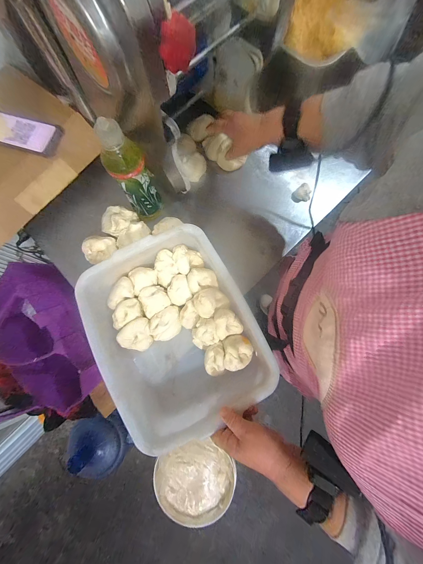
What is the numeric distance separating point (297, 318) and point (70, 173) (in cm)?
59.0

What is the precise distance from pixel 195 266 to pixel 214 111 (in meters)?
0.42

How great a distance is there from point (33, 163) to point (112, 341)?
1.408 ft

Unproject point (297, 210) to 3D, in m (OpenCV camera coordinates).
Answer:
(0.209, -0.174, 0.526)

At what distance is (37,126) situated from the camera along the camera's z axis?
1.546ft

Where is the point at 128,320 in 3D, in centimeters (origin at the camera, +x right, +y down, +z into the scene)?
(-16.3, 7.6, 42.3)

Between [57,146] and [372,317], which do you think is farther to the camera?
[57,146]

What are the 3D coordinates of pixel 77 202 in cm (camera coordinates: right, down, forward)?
(-33.3, -19.8, 53.6)

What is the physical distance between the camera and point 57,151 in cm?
48.4

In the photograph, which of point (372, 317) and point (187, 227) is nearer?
point (372, 317)

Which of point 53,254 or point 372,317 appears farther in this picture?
point 53,254

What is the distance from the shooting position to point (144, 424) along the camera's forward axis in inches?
14.75

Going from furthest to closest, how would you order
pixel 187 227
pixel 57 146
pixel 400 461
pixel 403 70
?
pixel 57 146 > pixel 187 227 > pixel 403 70 > pixel 400 461

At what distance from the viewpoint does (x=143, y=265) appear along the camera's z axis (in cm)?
47.1

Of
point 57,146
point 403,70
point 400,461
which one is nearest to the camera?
point 400,461

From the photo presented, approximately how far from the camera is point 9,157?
1.493 feet

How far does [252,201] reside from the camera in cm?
54.1

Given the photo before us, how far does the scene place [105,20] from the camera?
0.24m

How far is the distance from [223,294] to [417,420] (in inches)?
12.62

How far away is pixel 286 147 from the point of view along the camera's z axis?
0.37 meters

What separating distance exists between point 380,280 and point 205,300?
0.909 feet

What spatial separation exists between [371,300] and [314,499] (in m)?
0.28

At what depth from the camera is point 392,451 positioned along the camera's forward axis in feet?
0.54
